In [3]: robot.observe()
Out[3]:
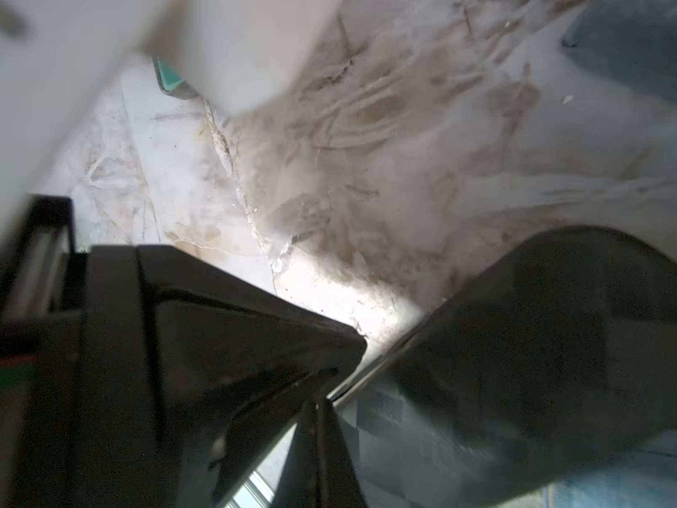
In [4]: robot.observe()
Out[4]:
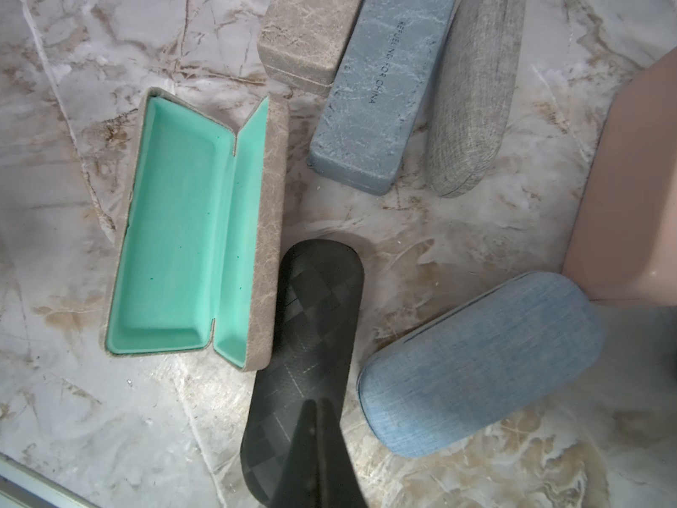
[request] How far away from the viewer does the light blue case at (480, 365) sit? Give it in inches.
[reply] 7.0 inches.
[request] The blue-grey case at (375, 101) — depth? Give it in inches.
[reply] 8.1 inches.
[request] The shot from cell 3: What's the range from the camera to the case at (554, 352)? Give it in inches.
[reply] 3.7 inches.
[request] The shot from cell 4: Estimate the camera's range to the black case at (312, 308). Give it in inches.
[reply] 7.1 inches.
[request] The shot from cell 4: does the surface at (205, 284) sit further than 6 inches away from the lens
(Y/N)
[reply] Y.
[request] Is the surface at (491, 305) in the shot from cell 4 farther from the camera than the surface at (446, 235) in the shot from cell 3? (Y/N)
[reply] Y.
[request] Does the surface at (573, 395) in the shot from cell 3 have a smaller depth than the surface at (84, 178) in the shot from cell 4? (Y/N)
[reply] Y.
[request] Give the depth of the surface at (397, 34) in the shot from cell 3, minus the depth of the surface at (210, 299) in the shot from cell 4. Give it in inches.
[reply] -2.8 inches.
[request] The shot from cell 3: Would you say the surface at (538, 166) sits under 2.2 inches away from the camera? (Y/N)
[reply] N.
